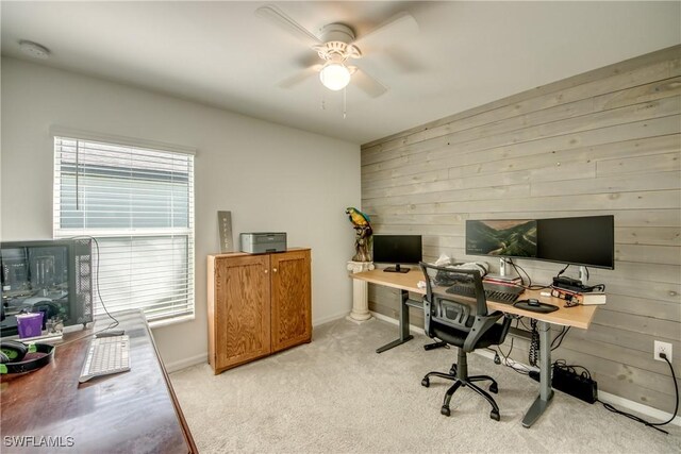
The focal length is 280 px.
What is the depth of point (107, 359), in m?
1.229
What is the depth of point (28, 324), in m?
1.410
